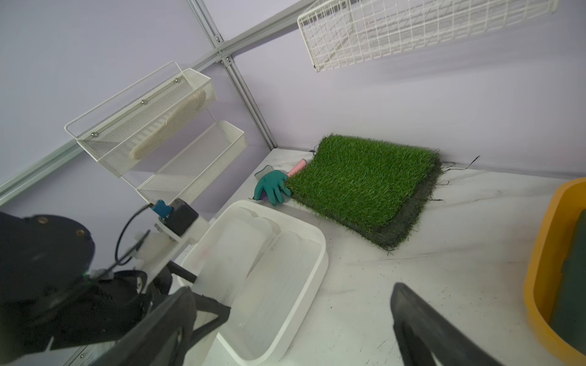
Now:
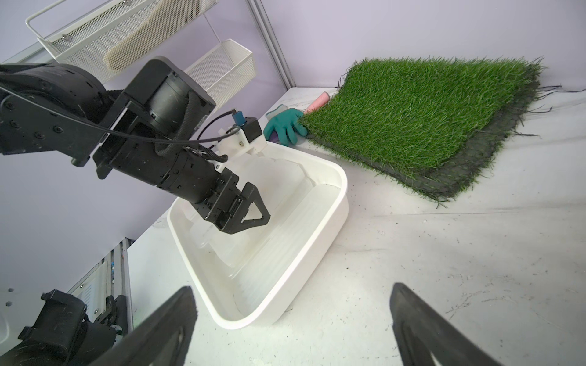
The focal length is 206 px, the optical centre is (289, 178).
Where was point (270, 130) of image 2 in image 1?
[260, 190]
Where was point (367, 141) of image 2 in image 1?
[337, 203]
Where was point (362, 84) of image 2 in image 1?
[331, 155]
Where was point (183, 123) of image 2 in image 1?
moved
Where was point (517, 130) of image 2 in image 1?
[432, 196]
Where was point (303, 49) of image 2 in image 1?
[282, 122]
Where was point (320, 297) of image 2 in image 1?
[313, 333]
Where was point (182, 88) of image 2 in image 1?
moved
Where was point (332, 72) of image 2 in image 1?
[307, 138]
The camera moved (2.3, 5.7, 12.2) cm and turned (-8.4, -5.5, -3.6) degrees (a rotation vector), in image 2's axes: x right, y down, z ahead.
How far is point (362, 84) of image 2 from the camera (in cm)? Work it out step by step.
In image 1: (331, 155)
Lens distortion: small, but non-square pixels can throw off triangulation
Estimated depth ≈ 48.3 cm
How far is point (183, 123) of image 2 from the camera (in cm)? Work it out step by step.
In image 1: it moved, so can't triangulate
Estimated depth ≈ 21.0 cm
